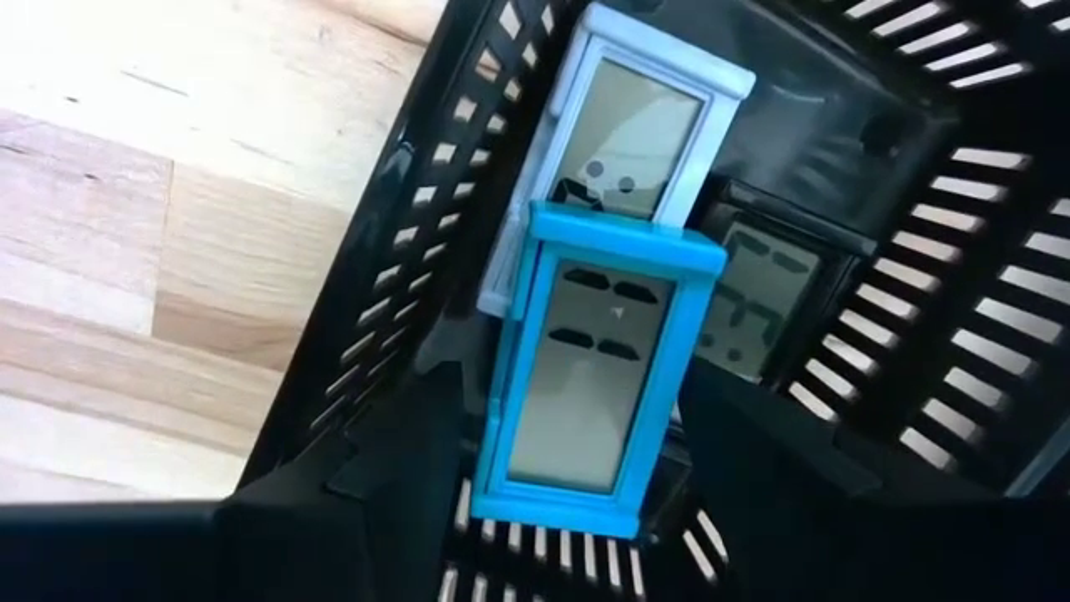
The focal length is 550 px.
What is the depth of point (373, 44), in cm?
11.6
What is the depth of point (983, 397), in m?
0.097
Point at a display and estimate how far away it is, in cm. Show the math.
Location: (647, 94)
Opposite edges: (529, 151), (682, 222)
Size in the image = √((682 - 529)² + (222 - 151)²) = 169 px
True size ≈ 3.3 cm
Distance from the camera = focal length × true size / size in the image = 550 × 3.3 / 169 = 10.7 cm
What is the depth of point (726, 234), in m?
0.122
